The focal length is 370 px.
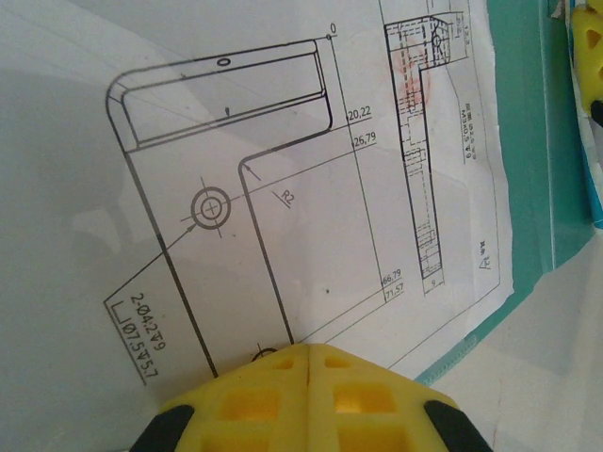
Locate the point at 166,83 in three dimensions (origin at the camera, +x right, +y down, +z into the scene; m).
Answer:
(-0.024, -0.025, 0.065)

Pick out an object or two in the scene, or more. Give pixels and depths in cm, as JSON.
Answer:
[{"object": "drawing sheet", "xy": [283, 188], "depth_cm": 8.2}]

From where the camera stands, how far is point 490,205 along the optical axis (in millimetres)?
129

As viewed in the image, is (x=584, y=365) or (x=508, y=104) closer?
(x=508, y=104)

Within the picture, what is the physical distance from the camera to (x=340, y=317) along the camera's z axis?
3.80 inches

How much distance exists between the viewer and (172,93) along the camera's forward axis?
0.066 metres

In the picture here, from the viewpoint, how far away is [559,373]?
18.4 cm

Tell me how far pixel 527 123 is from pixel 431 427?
122 millimetres

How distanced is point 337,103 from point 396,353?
2.93 inches

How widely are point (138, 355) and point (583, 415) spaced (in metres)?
0.262

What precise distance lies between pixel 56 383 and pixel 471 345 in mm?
128

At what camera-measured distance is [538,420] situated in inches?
7.07

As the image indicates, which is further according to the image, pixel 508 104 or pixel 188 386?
pixel 508 104

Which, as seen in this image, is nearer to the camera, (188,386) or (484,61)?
(188,386)

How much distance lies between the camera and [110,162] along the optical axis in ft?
0.205

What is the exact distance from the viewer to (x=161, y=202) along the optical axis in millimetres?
68

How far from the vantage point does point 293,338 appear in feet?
0.293

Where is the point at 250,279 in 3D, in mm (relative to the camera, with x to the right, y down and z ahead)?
(-11, 12, 80)
